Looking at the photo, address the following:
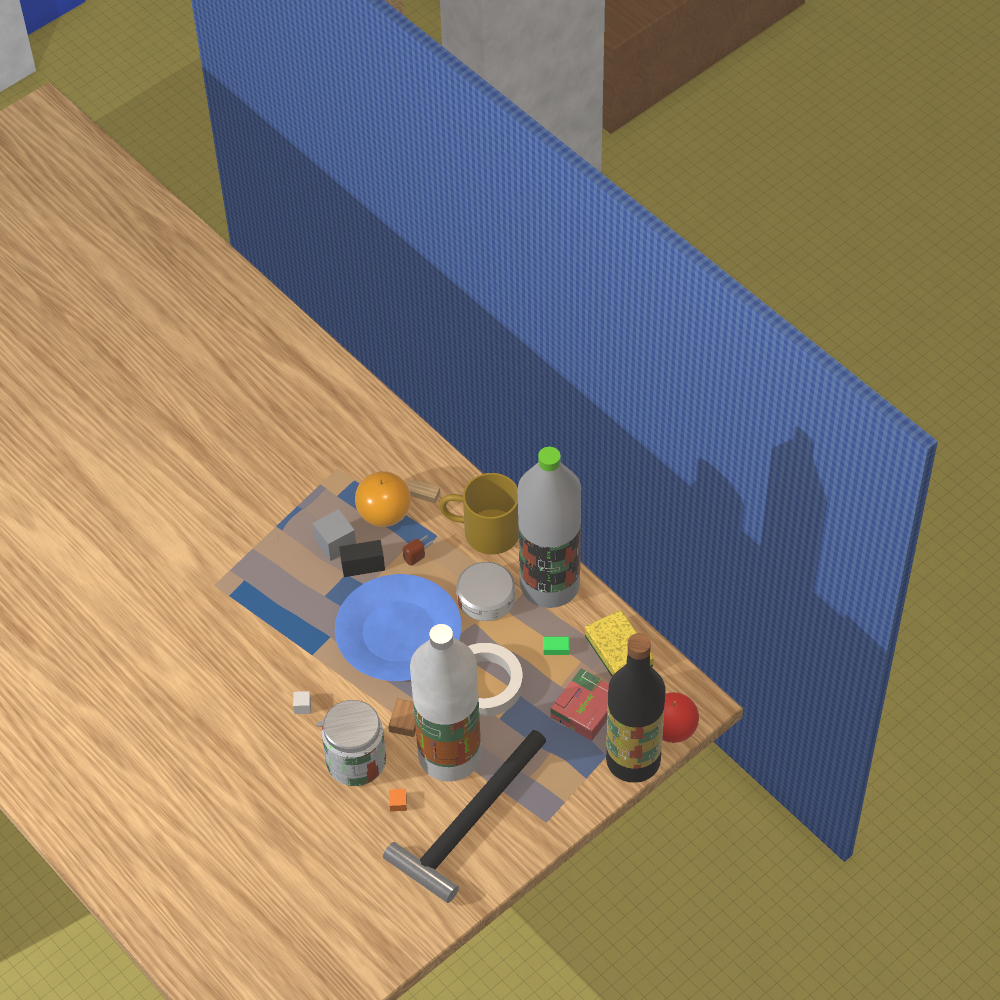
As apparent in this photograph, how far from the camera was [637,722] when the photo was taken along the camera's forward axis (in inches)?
130.08

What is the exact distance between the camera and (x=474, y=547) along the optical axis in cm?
366.5

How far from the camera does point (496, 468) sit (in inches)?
177.72

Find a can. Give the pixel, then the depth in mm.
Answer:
[486, 591], 3583 mm

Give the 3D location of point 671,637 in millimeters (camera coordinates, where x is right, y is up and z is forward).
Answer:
(299, -239, 4338)

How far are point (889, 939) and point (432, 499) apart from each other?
1182 millimetres

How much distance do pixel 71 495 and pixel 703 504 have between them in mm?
989

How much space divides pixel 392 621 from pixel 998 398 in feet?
5.789

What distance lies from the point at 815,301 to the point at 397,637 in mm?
1769

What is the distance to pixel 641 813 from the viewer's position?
437.3 centimetres

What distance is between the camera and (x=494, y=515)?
12.136 feet

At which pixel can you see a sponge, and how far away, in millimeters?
(611,640), 3541 millimeters

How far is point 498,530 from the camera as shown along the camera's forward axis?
3.615 m

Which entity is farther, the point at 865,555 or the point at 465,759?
the point at 865,555

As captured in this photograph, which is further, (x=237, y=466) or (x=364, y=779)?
(x=237, y=466)

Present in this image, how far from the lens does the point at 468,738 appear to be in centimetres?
336.9

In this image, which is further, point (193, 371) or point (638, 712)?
point (193, 371)

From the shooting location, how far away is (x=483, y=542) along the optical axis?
364.1 centimetres

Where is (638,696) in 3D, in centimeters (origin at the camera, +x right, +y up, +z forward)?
(18.2, -25.8, 327.1)
